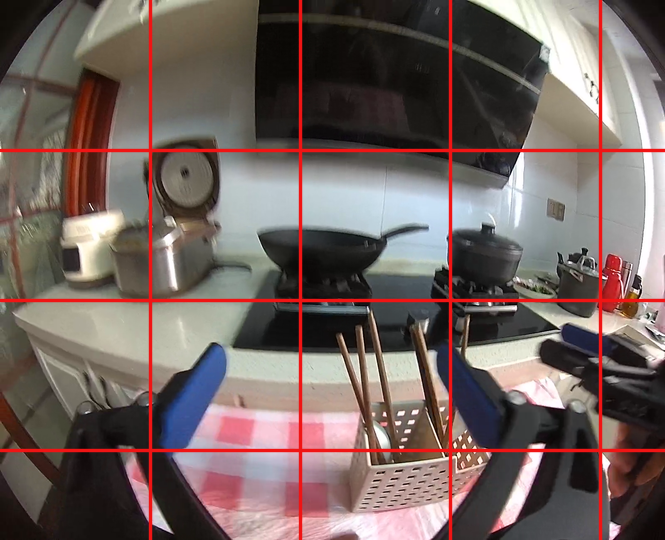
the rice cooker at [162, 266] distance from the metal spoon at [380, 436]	56.6 cm
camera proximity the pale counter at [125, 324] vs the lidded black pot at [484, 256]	the pale counter
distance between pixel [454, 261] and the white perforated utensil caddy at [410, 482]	58.8 cm
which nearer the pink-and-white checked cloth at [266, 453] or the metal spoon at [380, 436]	the metal spoon
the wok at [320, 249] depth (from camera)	48.7 cm
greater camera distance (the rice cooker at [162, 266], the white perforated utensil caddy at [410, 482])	the rice cooker
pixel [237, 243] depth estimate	88.8 cm
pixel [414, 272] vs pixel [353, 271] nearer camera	pixel [353, 271]
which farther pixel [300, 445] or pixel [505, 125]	pixel [505, 125]
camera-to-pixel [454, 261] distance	65.2 cm
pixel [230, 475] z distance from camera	25.2 cm
